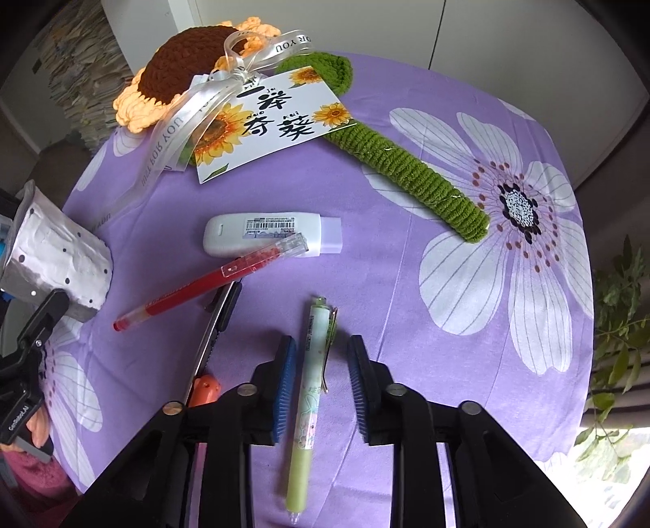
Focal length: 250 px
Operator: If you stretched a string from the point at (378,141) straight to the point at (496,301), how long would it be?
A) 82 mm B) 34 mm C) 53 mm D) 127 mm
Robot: D
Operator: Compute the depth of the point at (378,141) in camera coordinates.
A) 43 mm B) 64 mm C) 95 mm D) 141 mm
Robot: D
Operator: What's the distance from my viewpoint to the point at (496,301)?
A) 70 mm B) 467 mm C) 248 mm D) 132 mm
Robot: D
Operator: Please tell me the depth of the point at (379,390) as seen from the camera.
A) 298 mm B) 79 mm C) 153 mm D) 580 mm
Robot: B
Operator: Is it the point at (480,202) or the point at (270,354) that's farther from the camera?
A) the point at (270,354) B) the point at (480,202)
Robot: B
